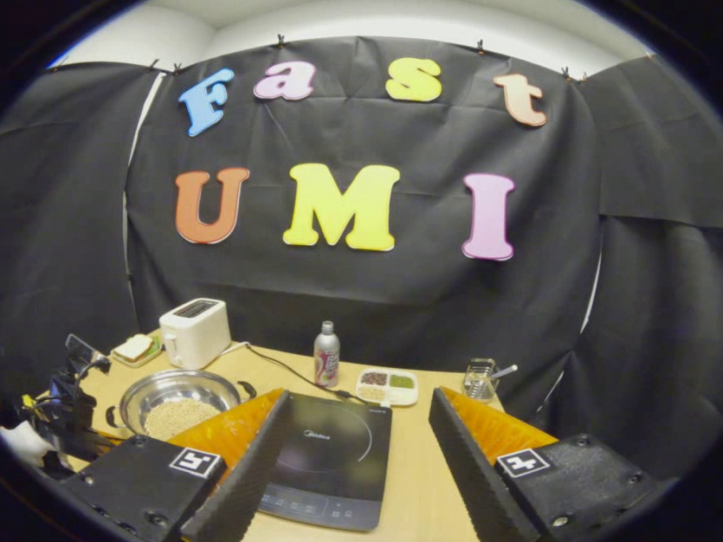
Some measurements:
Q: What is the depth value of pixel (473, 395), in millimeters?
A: 567 millimeters.
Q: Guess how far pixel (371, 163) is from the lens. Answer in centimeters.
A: 80.4 centimeters or so.
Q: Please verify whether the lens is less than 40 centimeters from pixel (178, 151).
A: Nope.
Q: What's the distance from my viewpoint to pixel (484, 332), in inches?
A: Roughly 31.6 inches from the viewpoint.
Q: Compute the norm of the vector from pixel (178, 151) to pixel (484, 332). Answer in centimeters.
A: About 129.7 centimeters, straight-line.
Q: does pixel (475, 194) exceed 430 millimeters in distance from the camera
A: Yep.
